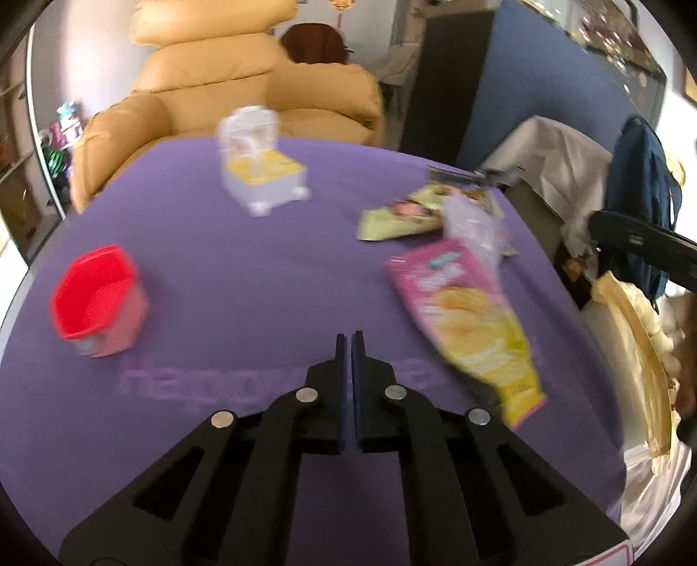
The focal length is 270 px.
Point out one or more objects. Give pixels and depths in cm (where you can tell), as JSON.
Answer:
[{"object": "pale green snack packet", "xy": [399, 216], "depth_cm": 20.3}, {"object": "red cup", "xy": [98, 298]}, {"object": "toy chair", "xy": [259, 174], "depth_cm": 20.0}, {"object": "clear plastic wrapper", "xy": [475, 227]}, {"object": "desk", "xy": [244, 305], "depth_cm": 15.4}]

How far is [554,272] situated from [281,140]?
1.236ft

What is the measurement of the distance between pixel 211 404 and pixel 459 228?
20.6 cm

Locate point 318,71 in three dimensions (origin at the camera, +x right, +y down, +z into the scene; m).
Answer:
(-0.069, -0.532, 0.535)

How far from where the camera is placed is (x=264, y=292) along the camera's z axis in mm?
162

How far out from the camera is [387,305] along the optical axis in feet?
0.560

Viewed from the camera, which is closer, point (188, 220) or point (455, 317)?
point (455, 317)

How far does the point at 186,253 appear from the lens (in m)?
0.172

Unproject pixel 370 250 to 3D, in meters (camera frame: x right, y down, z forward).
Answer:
(0.019, -0.021, 0.203)

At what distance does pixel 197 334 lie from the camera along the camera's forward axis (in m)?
0.135

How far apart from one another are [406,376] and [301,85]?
721 millimetres

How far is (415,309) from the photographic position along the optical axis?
158 millimetres

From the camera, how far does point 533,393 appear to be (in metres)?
0.115

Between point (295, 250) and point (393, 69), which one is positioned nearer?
point (295, 250)

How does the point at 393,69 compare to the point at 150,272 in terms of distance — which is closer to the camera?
the point at 150,272

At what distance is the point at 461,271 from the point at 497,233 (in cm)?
9.1

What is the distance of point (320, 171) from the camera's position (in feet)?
0.907

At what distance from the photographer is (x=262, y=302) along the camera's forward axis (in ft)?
0.516
